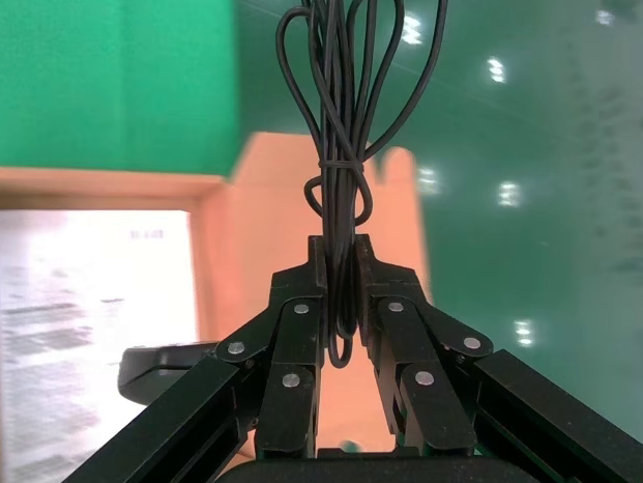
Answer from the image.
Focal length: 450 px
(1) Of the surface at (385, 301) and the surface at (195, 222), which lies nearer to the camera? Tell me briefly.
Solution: Should be the surface at (385, 301).
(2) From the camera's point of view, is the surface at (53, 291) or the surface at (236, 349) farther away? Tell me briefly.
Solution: I'd go with the surface at (53, 291).
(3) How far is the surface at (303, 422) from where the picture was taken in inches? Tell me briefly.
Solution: Approximately 3.1 inches.
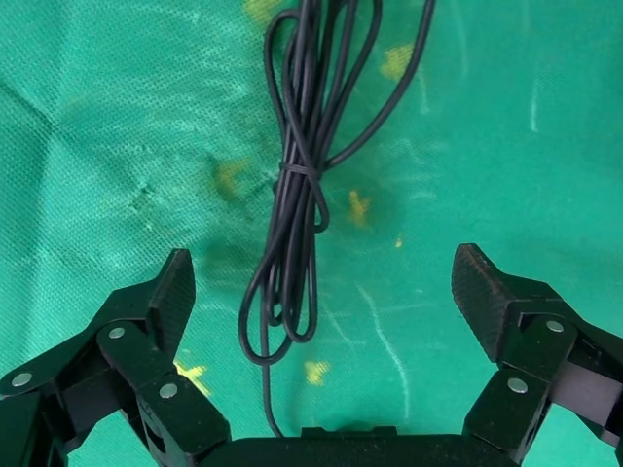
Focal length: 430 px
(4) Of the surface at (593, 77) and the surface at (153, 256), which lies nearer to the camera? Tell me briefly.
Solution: Should be the surface at (153, 256).
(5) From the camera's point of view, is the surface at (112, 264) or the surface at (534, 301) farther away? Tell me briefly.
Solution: I'd go with the surface at (112, 264).
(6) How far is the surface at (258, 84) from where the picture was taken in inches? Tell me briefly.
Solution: Approximately 5.6 inches.
